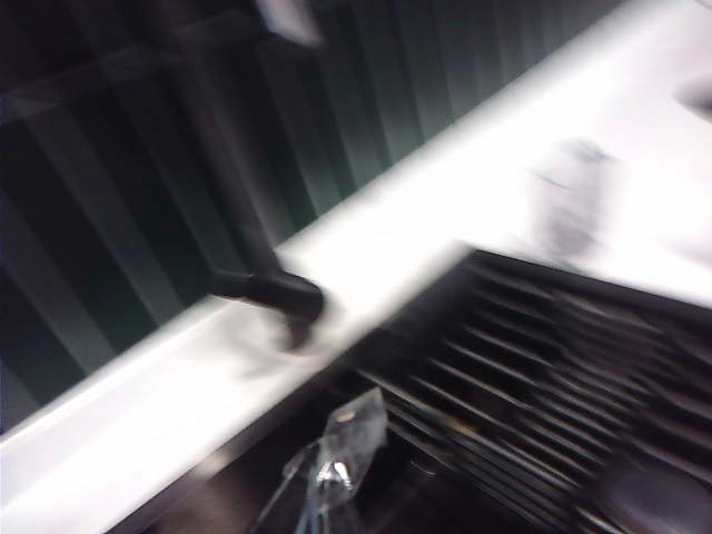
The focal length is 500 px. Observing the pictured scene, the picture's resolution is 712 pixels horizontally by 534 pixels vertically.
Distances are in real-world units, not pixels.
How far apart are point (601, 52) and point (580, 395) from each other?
0.813 meters

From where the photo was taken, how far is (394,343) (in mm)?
507

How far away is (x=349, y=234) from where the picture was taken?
2.134ft

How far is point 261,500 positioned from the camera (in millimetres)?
463

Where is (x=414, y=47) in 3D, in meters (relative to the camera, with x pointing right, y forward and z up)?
(0.065, 0.674, 0.294)

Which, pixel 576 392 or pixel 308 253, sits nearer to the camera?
pixel 576 392

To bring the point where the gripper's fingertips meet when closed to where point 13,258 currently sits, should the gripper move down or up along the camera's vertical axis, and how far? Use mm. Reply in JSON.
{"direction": "up", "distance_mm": 46}

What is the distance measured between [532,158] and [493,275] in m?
0.302

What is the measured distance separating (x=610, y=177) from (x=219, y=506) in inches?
23.82

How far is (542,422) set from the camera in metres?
0.463

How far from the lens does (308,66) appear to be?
56.5cm

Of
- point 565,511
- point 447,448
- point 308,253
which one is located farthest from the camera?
point 308,253

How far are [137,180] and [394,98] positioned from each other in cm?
35.2

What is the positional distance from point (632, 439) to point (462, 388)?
0.158 metres

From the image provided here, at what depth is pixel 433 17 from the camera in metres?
0.686

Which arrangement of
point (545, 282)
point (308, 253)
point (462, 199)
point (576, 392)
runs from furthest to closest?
point (462, 199), point (308, 253), point (545, 282), point (576, 392)

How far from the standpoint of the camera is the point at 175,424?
18.76 inches

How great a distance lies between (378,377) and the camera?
1.602 feet

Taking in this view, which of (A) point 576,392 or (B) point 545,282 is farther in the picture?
(B) point 545,282

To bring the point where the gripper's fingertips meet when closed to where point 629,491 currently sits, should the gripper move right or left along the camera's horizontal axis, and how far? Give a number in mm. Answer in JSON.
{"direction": "right", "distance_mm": 210}

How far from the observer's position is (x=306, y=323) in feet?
1.484

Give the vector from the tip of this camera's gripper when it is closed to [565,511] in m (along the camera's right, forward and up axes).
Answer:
(0.161, 0.291, -0.147)

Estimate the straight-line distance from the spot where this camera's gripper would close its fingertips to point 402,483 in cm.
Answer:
40.6

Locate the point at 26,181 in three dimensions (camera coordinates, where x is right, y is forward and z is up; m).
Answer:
(-0.270, 0.404, 0.069)

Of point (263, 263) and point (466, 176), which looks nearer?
point (263, 263)

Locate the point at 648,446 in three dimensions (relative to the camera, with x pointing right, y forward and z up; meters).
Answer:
(0.233, 0.420, -0.148)

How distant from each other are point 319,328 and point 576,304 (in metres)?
0.265
